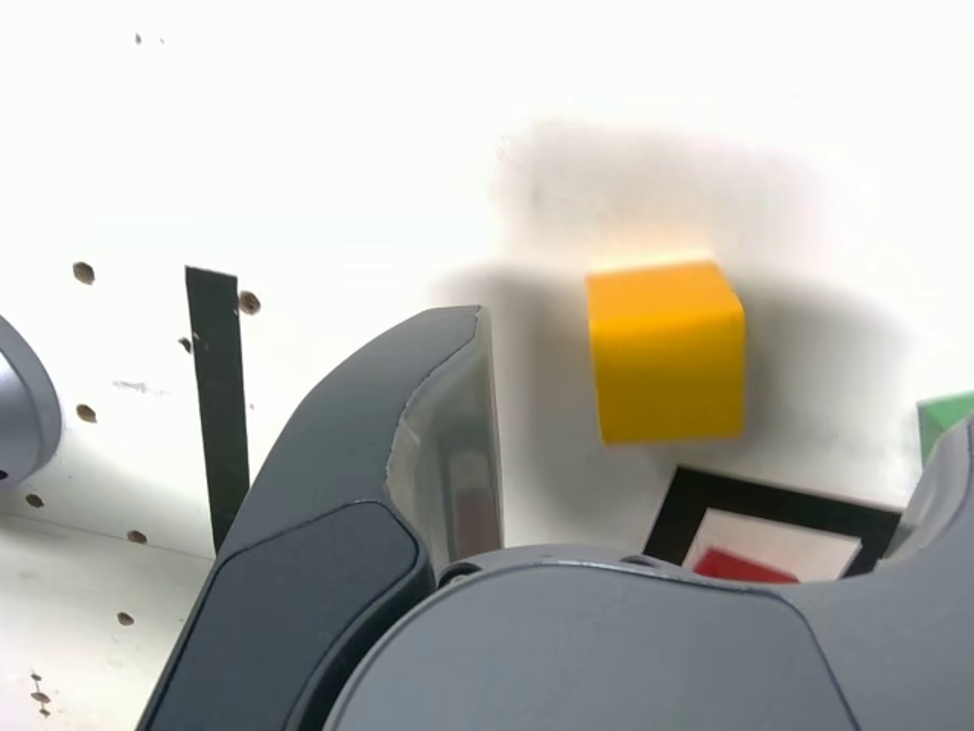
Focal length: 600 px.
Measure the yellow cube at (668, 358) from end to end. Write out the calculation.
True span ≈ 5.4 cm
Opposite edges: (662, 266), (675, 439)
Span in pixels = √((675 − 662)² + (439 − 266)²) = 173 px
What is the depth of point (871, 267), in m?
0.181
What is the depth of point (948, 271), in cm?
17.9
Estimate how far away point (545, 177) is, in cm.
18.1
